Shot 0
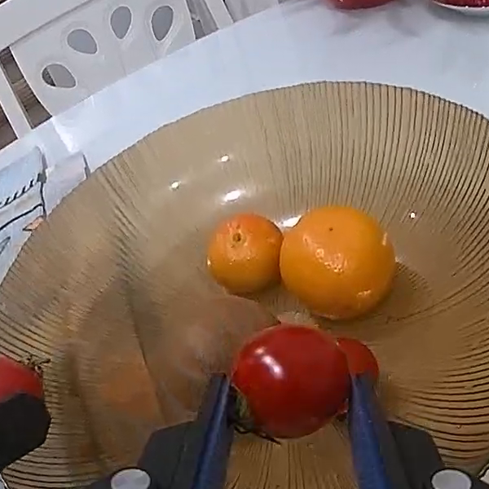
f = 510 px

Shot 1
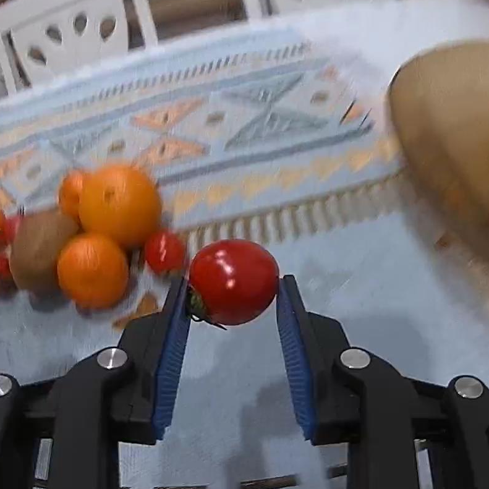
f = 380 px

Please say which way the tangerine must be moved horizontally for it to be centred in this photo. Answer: right
